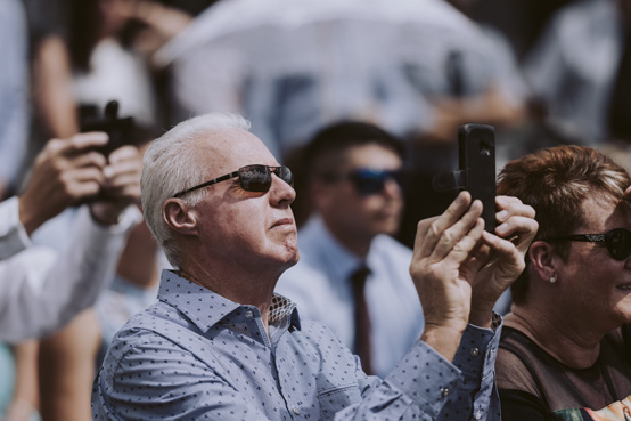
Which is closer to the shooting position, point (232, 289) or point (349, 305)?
point (232, 289)

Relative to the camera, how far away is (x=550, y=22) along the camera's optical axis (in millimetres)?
27043

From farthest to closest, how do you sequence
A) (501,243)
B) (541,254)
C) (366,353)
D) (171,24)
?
(171,24) → (366,353) → (541,254) → (501,243)

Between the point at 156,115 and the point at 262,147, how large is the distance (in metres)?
11.0

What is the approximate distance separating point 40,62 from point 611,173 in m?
9.38

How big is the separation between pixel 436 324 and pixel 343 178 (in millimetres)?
6246

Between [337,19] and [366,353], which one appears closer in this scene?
[366,353]

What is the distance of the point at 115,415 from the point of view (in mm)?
6030

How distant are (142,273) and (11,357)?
1.95 metres

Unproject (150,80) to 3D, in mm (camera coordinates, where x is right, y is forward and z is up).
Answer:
(-1201, 17505, 948)

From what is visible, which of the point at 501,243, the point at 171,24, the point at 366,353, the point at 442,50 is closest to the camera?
the point at 501,243

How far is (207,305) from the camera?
20.7ft

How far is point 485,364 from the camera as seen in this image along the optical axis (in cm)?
598

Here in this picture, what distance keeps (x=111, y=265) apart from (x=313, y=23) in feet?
22.1

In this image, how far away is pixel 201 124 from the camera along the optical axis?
676 centimetres

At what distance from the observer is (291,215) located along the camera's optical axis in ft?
21.9

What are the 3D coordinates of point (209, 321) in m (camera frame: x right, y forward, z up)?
(-0.28, 6.22, -0.29)

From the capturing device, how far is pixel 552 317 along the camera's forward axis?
22.8 ft

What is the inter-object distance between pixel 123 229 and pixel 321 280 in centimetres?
293

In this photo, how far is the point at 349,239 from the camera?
1184 centimetres

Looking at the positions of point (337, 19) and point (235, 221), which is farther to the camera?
point (337, 19)

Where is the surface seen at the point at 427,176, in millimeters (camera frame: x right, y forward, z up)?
(747, 15992, 228)

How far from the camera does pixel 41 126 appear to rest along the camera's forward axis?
52.6ft
